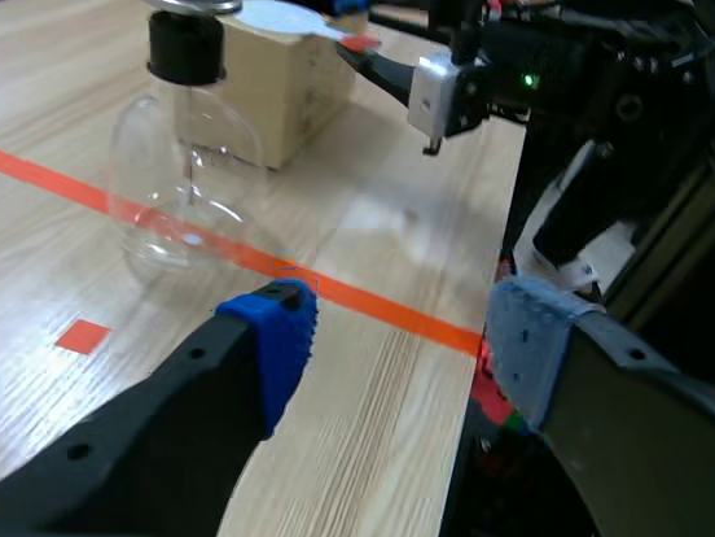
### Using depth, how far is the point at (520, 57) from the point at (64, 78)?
The straight-line distance between the point at (520, 57) and the point at (64, 78) is 401 mm.

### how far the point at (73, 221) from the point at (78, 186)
Taking depth into account, the point at (73, 221) and the point at (78, 186) are 41 mm apart.

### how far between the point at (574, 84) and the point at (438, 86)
Straight-line distance, the point at (574, 84) to the point at (438, 86): 99 mm.

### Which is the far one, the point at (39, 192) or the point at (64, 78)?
Of the point at (39, 192) and the point at (64, 78), the one farther from the camera is the point at (64, 78).

